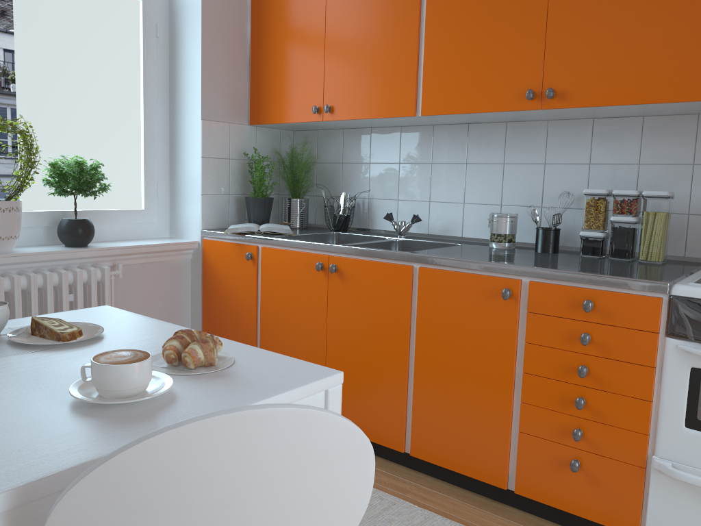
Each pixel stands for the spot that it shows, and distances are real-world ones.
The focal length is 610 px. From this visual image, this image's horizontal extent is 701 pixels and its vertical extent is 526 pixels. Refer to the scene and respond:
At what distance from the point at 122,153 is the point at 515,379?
6.92ft

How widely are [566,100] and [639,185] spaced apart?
0.50 m

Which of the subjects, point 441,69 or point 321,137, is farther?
point 321,137

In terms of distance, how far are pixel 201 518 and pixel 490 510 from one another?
1.67m

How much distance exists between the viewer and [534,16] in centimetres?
224

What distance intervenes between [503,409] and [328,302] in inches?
33.3

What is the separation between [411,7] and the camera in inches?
101

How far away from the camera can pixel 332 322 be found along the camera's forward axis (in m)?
2.58

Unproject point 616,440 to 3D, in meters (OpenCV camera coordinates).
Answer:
(0.88, 0.57, 1.87)

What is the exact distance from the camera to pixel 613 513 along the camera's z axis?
6.22 ft

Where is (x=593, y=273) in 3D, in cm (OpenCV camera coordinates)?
(81, 5, 189)

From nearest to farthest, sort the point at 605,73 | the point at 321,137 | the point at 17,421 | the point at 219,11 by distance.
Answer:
the point at 17,421, the point at 605,73, the point at 219,11, the point at 321,137

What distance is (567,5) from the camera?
2168 millimetres

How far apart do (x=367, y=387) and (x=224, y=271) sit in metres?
0.97

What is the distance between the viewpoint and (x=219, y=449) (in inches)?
27.0

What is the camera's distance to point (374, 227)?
3.22 metres

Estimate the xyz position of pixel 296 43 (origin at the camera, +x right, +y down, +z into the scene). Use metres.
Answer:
(-0.18, -1.05, 3.00)

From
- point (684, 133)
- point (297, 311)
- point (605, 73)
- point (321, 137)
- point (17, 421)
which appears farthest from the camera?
point (321, 137)

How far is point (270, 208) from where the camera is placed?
3.16m

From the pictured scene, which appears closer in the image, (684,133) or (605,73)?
(605,73)

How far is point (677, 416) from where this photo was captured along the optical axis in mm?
1762

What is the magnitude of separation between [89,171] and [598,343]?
2.18 m

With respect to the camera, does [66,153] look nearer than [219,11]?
Yes
